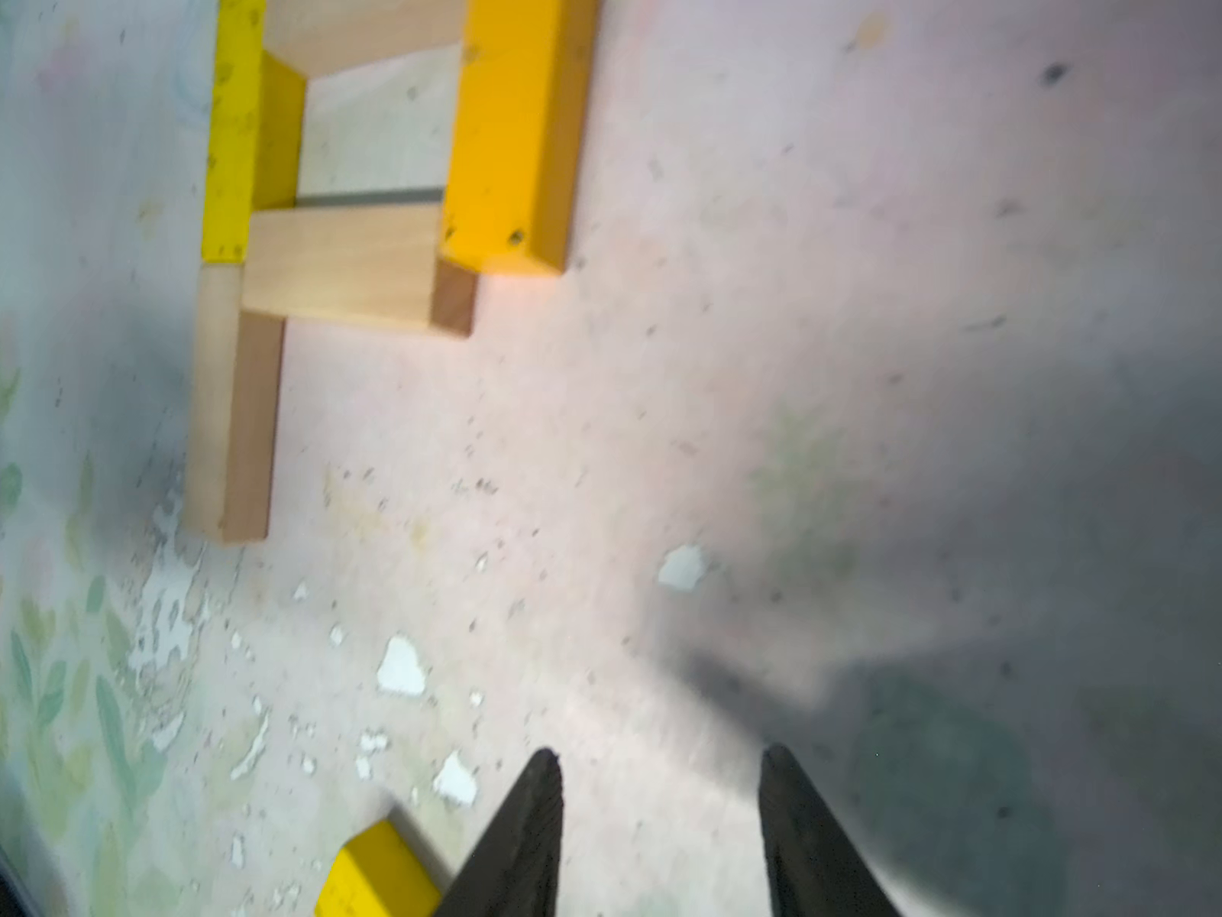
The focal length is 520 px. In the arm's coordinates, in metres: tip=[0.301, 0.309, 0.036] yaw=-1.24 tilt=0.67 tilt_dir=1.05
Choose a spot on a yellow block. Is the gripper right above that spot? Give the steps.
Yellow block: pixel (525, 43)
Going straight down, the gripper lands at: (697, 717)
Error right in the image ≈ -0.034 m
Error up in the image ≈ 0.143 m
Image right, in the arm's axes = (cos(yaw), sin(yaw)) = (cos(-1.24), sin(-1.24)) = (0.325, -0.946)
Image up, in the arm's axes = (-sin(yaw), cos(yaw)) = (0.946, 0.325)
Move = error right × image right + error up × image up = -0.034 × (0.325, -0.946) + 0.143 × (0.946, 0.325) = (0.124, 0.079) m
New position = tip + move = (0.301, 0.309) + (0.124, 0.079) = (0.425, 0.388) m
Length of the move = √(0.124² + 0.079²) = 0.147 m
Lined up (within 0.02 m)? 0.147 ≥ 0.02, so no
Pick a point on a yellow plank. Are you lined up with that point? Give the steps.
Yellow plank: pixel (255, 128)
Going straight down, the gripper lands at: (697, 717)
Error right in the image ≈ -0.149 m
Error up in the image ≈ 0.158 m
Image right, in the arm's axes = (cos(yaw), sin(yaw)) = (cos(-1.24), sin(-1.24)) = (0.325, -0.946)
Image up, in the arm's axes = (-sin(yaw), cos(yaw)) = (0.946, 0.325)
Move = error right × image right + error up × image up = -0.149 × (0.325, -0.946) + 0.158 × (0.946, 0.325) = (0.101, 0.192) m
New position = tip + move = (0.301, 0.309) + (0.101, 0.192) = (0.402, 0.501) m
Length of the move = √(0.101² + 0.192²) = 0.217 m
Lined up (within 0.02 m)? 0.217 ≥ 0.02, so no
